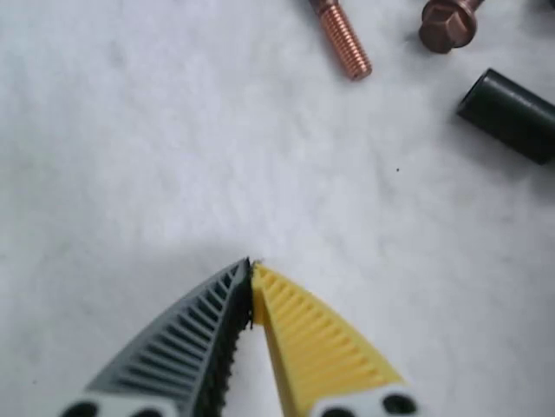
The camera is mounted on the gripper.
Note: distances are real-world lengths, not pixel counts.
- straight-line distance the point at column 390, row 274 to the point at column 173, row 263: 3.1 inches
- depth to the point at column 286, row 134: 5.9 inches
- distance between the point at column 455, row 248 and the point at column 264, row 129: 3.2 inches
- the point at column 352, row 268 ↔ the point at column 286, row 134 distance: 2.2 inches
